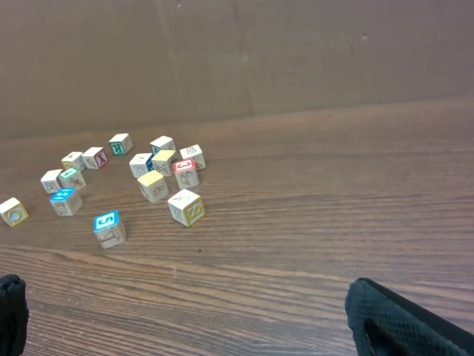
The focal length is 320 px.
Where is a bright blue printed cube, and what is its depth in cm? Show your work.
Pixel: (109, 230)
Edge pixels: (103, 214), (115, 245)
Size in the image = √((115 − 103)² + (245 − 214)²) = 33 px
Real size ≈ 4.1 cm
Depth = focal length × real size / size in the image = 320 × 4.1 / 33 = 39.8 cm
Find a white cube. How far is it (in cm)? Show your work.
Pixel: (184, 202)
Edge pixels: (173, 217), (200, 197)
Size in the image = √((200 − 173)² + (217 − 197)²) = 34 px
Real size ≈ 4.3 cm
Depth = focal length × real size / size in the image = 320 × 4.3 / 34 = 40.5 cm
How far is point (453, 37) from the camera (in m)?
0.467
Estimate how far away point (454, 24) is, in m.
0.459
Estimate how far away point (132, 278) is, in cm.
34.8
